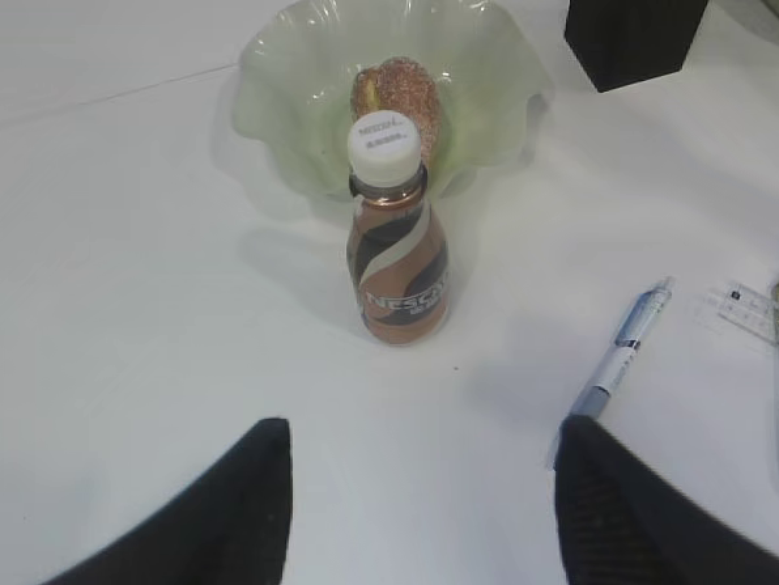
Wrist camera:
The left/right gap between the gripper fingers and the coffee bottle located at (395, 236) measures 1.2 cm to the left.
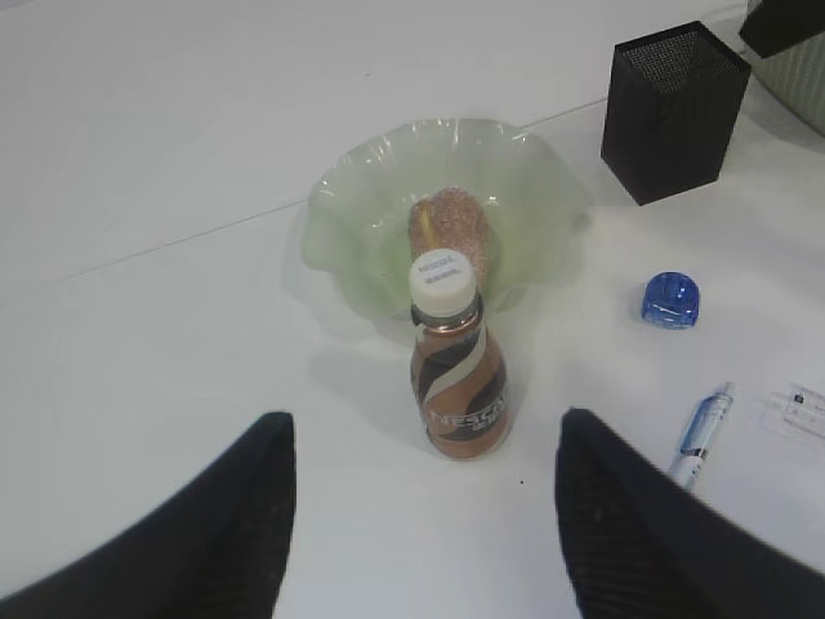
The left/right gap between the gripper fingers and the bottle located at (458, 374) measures 2.0 cm to the right.
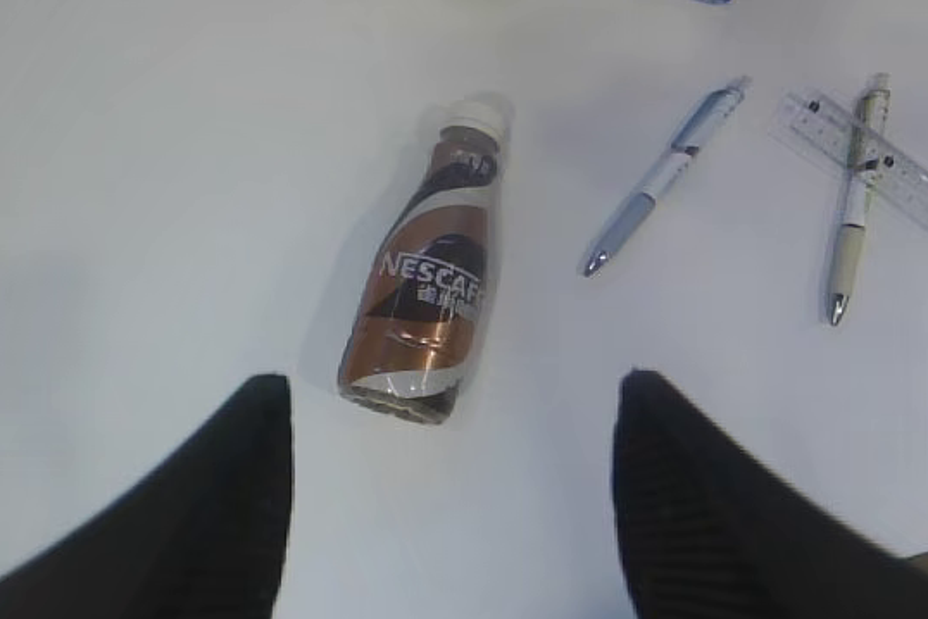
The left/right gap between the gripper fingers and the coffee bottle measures 0.9 cm to the left.
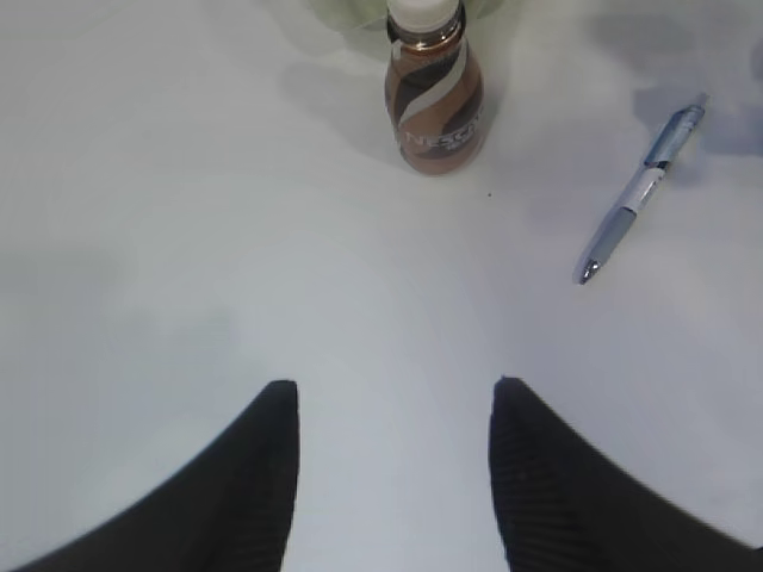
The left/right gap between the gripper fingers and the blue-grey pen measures 15.8 cm to the right.
